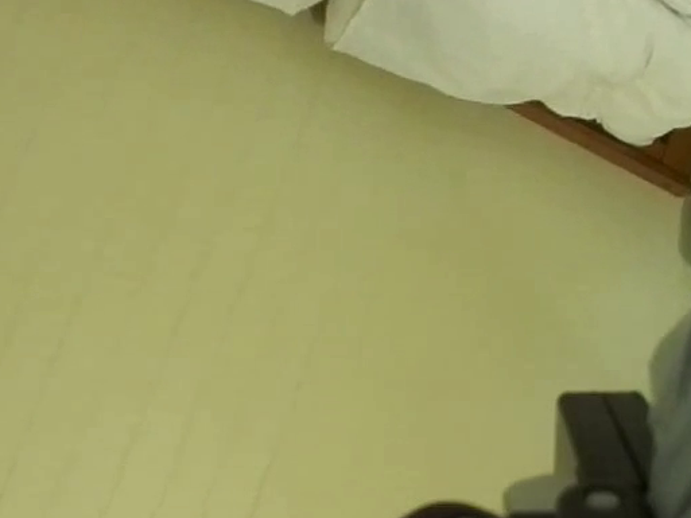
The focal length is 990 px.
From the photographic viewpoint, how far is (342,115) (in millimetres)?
1819

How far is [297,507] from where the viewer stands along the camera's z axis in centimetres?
173.5

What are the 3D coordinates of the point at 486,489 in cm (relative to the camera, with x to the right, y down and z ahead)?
(27.1, 44.2, 185.1)

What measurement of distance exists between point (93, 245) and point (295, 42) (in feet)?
1.655

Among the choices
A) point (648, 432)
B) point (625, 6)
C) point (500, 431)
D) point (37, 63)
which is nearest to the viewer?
point (648, 432)

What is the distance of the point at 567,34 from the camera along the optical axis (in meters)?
1.524

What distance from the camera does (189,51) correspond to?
173.3cm

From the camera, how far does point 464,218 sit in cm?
188.4

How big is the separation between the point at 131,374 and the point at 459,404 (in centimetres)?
60.6

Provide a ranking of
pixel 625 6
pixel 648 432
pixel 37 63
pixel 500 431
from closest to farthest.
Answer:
pixel 648 432 → pixel 625 6 → pixel 37 63 → pixel 500 431

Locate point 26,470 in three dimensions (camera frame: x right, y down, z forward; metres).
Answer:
(-0.504, 0.338, 1.598)

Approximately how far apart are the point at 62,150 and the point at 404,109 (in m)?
0.609

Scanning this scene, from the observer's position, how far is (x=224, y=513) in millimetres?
1695

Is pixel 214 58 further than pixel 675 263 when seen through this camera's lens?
No

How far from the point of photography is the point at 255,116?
1.766 metres

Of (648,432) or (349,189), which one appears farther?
(349,189)

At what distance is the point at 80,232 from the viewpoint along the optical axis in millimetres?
1654

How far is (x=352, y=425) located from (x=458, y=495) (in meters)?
0.253

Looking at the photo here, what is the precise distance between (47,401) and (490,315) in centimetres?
81.1

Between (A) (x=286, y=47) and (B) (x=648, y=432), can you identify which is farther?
(A) (x=286, y=47)

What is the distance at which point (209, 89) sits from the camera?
1742 millimetres

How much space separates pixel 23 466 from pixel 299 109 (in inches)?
29.89

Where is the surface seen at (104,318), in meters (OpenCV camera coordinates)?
(-0.392, 0.100, 1.657)
